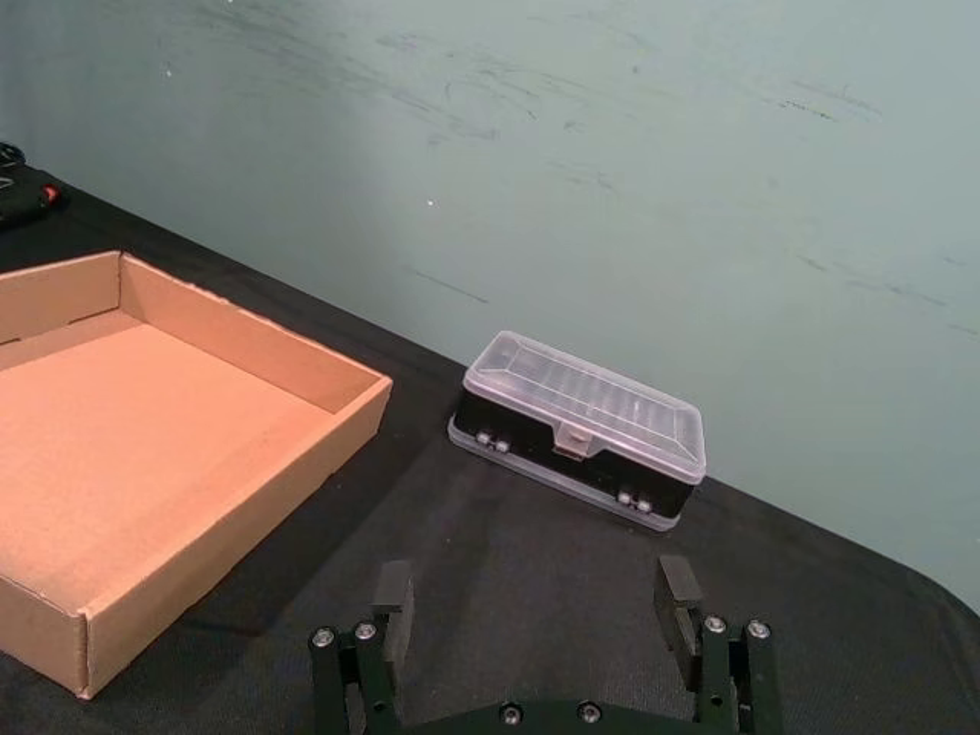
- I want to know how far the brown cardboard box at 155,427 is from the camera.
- The camera sees the brown cardboard box at 155,427 at a depth of 31.0cm.
